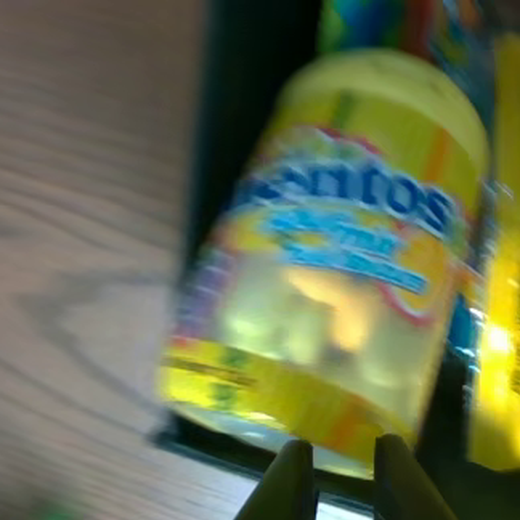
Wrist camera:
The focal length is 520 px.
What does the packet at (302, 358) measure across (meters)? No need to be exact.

0.05 m.

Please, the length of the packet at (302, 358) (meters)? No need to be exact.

0.09 m.

